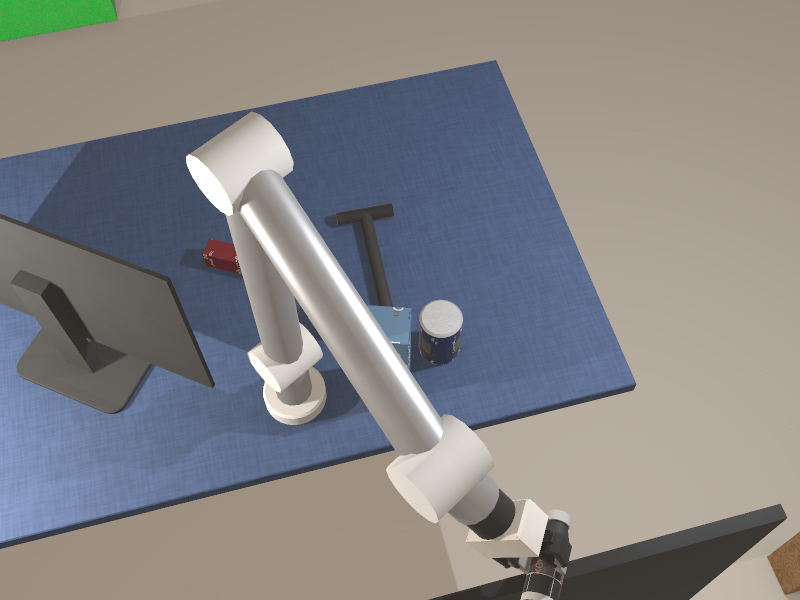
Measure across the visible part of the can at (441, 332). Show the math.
Real span: about 7.1 cm
Endpoints: (419, 332), (461, 332)
Span in pixels = 461 - 419 = 42 px
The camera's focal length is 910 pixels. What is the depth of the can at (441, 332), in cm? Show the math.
Depth = focal length * real span / span in pixels = 910 * 7.1 / 42 = 153.8 cm
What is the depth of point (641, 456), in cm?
251.1
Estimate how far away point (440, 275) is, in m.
1.718
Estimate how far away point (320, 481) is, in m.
2.482
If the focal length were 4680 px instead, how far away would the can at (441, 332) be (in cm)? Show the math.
Depth = focal length * real span / span in pixels = 4680 * 7.1 / 42 = 791.1 cm
